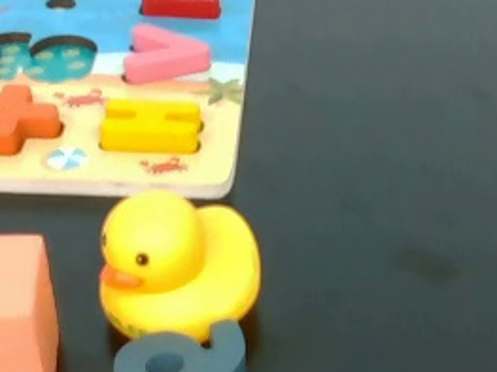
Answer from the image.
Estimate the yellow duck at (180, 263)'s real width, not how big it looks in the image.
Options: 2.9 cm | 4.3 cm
4.3 cm
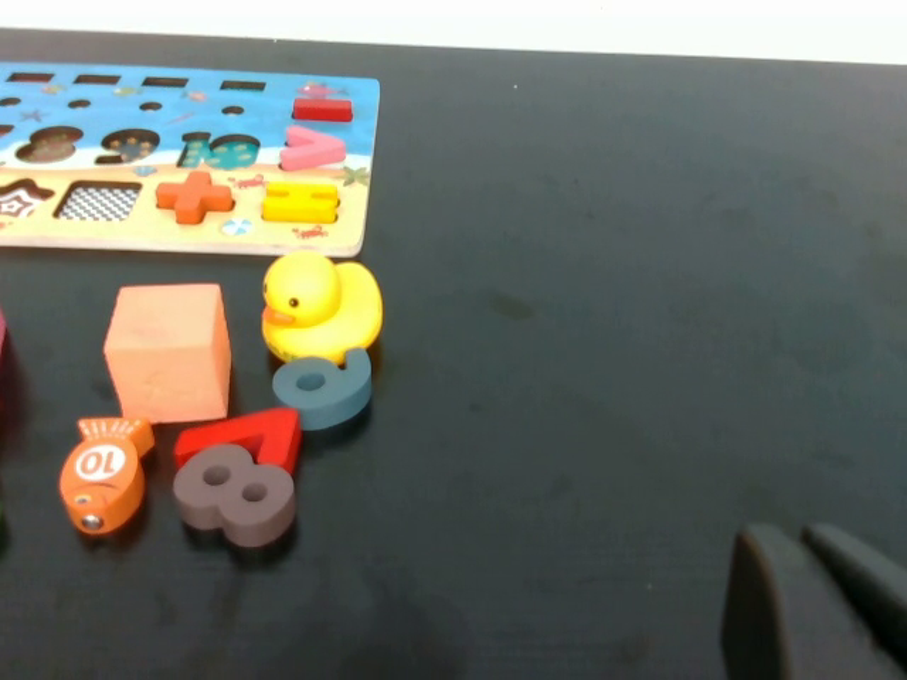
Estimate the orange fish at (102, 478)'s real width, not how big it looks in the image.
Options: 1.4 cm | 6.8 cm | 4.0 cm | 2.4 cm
2.4 cm
